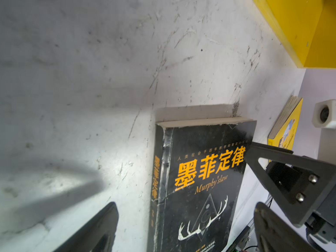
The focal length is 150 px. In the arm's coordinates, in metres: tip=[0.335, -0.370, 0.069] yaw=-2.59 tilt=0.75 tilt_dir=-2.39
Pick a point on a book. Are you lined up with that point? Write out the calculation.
Book: pixel (197, 191)
Going straight down, the gripper lands at: (153, 181)
Offset right in the image: about 0.044 m
Offset up in the image: about -0.029 m
Image right, in the arm's axes = (cos(yaw), sin(yaw)) = (cos(-2.59), sin(-2.59)) = (-0.852, -0.524)
Image up, in the arm's axes = (-sin(yaw), cos(yaw)) = (0.524, -0.852)
Move = offset right * image right + offset up * image up = 0.044 * (-0.852, -0.524) + (-0.029) * (0.524, -0.852) = (-0.053, 0.002) m
Target = tip + move = (0.335, -0.370) + (-0.053, 0.002) = (0.282, -0.368) m
Length of the move = sqrt((-0.053)^2 + 0.002^2) = 0.053 m
Lined up (within 0.02 m)? 0.053 >= 0.02, so no
